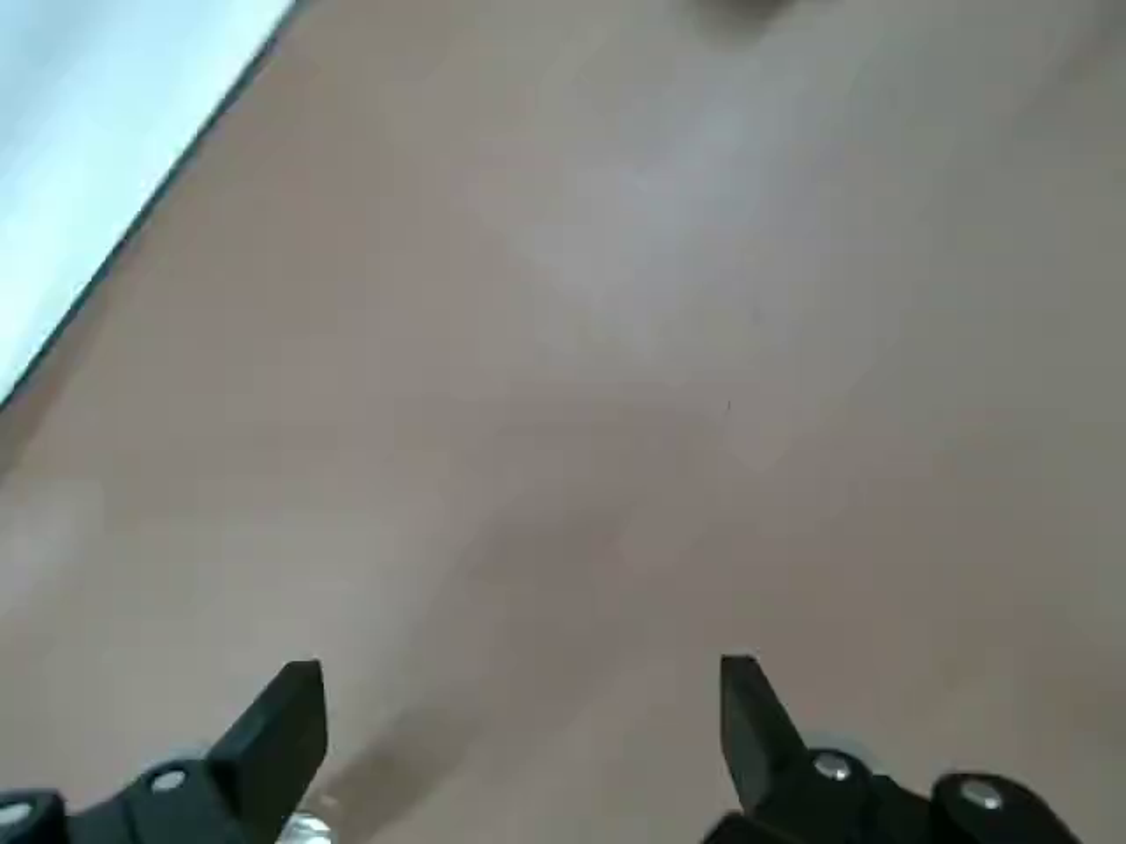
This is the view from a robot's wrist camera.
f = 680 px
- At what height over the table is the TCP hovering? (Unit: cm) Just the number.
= 34.6
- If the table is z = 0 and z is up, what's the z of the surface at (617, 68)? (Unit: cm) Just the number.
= 0.0
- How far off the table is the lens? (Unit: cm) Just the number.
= 49.2
